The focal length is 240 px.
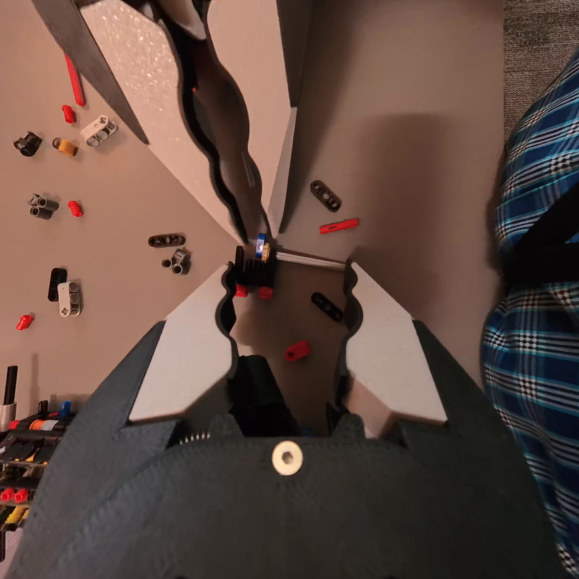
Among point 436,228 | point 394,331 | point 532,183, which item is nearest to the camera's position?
point 394,331

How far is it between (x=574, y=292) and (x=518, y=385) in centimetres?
4.7

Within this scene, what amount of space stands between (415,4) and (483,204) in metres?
0.134

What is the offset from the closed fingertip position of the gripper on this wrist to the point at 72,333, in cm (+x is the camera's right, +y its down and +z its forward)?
(-14.9, 4.6, 1.5)

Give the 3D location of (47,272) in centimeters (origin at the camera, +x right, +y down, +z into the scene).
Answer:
(-16.9, -1.2, 17.0)

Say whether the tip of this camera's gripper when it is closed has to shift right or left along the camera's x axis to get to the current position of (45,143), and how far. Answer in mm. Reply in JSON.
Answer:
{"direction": "left", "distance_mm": 174}

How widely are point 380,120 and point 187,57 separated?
0.371 feet

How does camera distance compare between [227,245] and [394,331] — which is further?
[227,245]

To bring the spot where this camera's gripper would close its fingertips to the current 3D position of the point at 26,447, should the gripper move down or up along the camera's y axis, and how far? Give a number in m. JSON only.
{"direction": "down", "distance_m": 0.102}

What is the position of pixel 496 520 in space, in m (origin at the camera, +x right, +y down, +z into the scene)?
(0.038, 0.042, 0.044)

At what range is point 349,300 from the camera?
0.349 ft

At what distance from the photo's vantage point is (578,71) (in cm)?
11.7

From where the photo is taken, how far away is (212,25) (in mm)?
84

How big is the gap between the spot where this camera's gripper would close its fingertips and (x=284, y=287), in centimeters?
1.5

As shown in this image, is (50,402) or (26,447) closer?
(26,447)

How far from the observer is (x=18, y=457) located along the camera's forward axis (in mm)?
130

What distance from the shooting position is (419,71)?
15.1 centimetres

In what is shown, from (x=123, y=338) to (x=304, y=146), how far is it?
0.573 ft

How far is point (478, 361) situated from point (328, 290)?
0.097 m

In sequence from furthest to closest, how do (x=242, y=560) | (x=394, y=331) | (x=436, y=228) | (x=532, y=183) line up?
(x=436, y=228) → (x=532, y=183) → (x=394, y=331) → (x=242, y=560)

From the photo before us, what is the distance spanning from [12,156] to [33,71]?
6.3 centimetres

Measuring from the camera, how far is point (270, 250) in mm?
147

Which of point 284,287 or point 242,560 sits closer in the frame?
point 242,560

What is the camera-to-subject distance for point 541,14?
2.785 ft

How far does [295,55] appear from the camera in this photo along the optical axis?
9.0cm

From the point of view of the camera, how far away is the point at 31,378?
16.8 cm

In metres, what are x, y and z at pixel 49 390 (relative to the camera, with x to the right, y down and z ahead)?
(-0.165, 0.069, 0.167)
